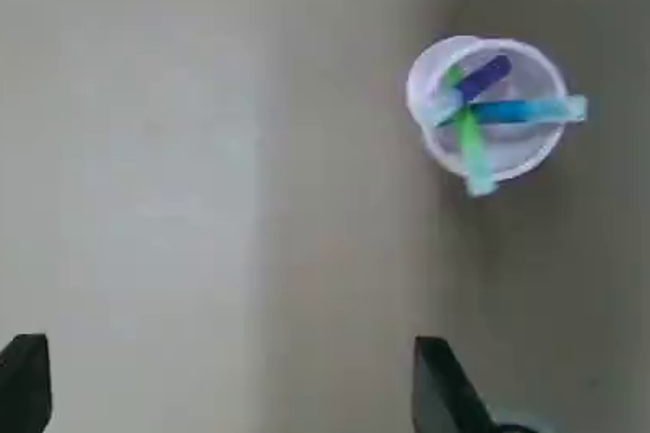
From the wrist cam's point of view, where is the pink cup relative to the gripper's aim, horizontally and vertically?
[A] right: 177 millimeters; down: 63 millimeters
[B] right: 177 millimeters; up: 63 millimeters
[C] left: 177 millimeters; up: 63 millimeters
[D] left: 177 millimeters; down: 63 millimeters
B
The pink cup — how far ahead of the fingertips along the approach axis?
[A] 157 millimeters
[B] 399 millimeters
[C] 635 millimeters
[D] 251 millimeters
D
